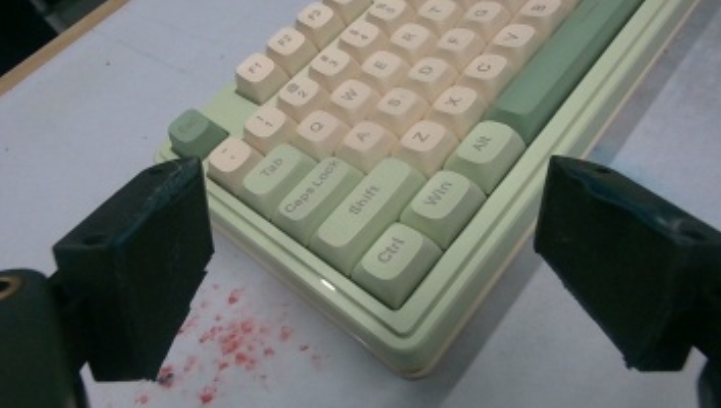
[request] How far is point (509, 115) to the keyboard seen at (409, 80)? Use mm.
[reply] 41 mm
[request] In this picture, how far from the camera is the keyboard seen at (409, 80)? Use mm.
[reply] 169 mm
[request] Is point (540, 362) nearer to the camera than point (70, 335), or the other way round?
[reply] point (70, 335)
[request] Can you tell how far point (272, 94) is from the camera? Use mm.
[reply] 189 mm
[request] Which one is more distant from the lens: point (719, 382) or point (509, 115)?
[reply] point (509, 115)
